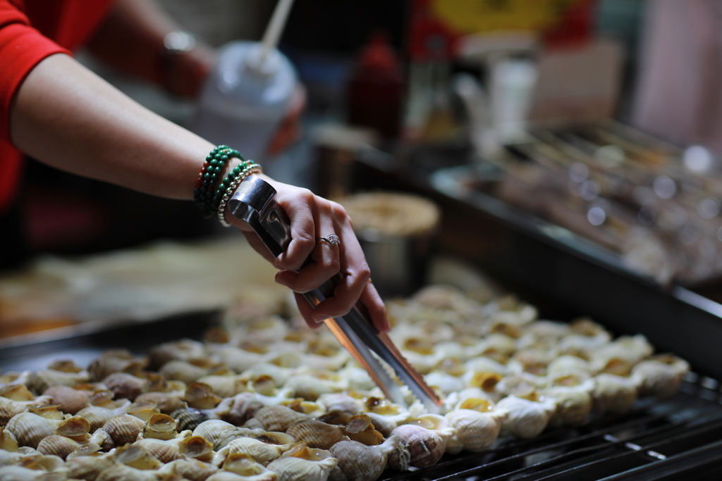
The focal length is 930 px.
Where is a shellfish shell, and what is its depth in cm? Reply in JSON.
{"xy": [257, 449], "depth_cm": 71.4}
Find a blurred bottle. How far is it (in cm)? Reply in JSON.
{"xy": [245, 97], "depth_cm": 100.3}
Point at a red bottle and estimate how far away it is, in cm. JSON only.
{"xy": [377, 89], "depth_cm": 147.5}
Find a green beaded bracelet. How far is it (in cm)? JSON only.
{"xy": [212, 178], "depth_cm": 73.0}
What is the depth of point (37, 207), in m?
2.091
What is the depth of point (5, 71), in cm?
72.9
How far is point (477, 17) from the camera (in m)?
1.546
